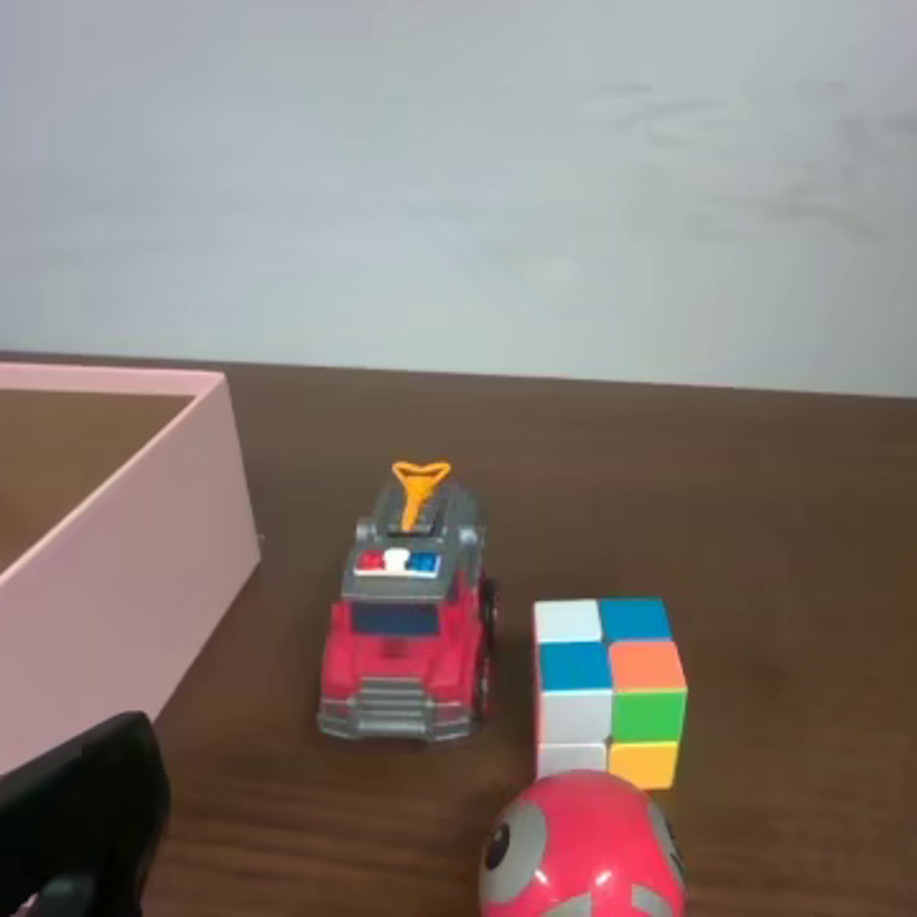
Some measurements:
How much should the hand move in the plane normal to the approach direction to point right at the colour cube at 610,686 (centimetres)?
right: 1.5 and down: 11.5

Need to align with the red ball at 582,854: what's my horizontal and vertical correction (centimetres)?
right: 0.5 and down: 11.6

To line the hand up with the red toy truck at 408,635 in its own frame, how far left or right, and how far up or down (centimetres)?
left: 5.8 and down: 11.6

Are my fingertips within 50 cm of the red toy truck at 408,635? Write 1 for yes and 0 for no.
1

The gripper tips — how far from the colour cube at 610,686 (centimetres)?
18.8

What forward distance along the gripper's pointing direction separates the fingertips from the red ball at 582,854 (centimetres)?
8.3

